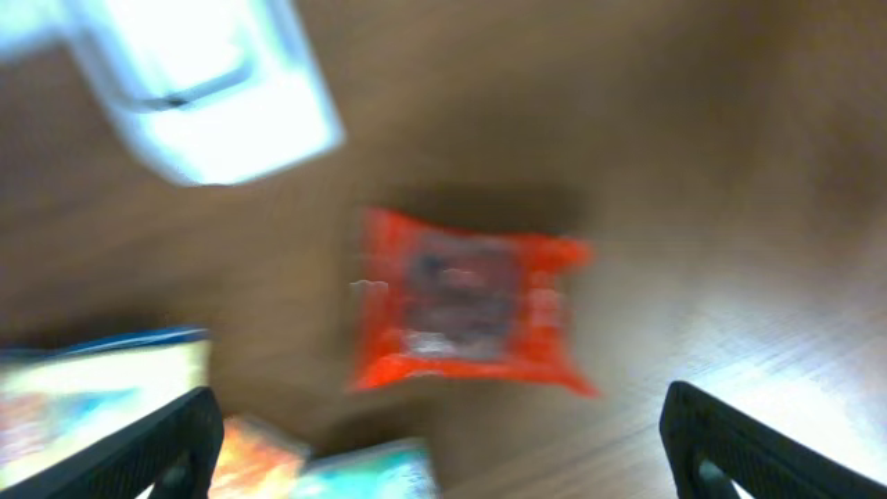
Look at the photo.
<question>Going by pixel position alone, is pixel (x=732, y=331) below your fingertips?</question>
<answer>no</answer>
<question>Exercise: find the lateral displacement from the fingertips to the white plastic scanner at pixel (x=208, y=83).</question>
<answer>left: 15 centimetres</answer>
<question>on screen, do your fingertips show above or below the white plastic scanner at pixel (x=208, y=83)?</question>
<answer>below</answer>
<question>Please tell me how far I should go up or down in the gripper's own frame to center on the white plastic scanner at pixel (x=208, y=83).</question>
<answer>up: 4 centimetres</answer>
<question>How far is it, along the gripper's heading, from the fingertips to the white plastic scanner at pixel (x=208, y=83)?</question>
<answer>23 centimetres</answer>
